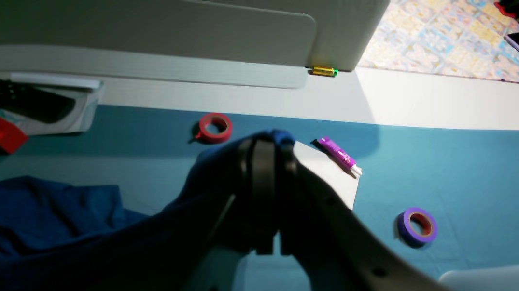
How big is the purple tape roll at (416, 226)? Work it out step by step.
Physical size ≈ 5.2 cm
Opposite edges: (405, 210), (427, 243)
Apparent size = √((427 − 405)² + (243 − 210)²) = 40 px
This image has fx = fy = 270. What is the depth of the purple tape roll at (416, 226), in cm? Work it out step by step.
Depth = focal length × physical size / apparent size = 270 × 5.2 / 40 = 35.1 cm
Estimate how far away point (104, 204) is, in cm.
32.2
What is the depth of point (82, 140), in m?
0.360
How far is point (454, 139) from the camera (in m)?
0.498
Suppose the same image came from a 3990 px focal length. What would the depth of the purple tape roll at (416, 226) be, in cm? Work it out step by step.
Depth = focal length × physical size / apparent size = 3990 × 5.2 / 40 = 518.7 cm
